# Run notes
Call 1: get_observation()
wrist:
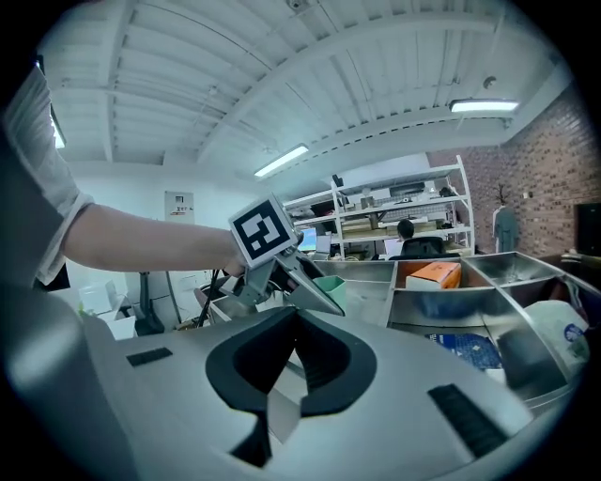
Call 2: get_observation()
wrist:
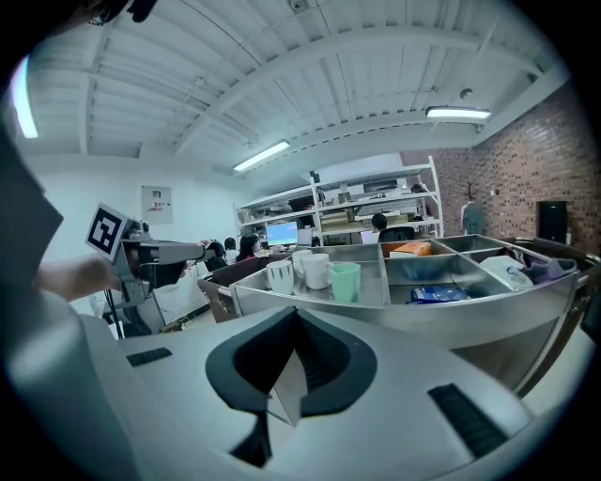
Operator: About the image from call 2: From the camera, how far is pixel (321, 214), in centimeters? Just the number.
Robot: 249
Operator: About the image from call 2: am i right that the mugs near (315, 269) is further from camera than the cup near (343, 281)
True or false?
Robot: true
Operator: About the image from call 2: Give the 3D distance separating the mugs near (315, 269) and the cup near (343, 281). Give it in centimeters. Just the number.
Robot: 14
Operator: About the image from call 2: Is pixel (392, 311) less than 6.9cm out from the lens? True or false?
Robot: false
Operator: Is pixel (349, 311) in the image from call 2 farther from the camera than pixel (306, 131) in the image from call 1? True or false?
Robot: false
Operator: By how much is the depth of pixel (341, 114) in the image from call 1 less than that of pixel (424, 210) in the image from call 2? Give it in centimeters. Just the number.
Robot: 34
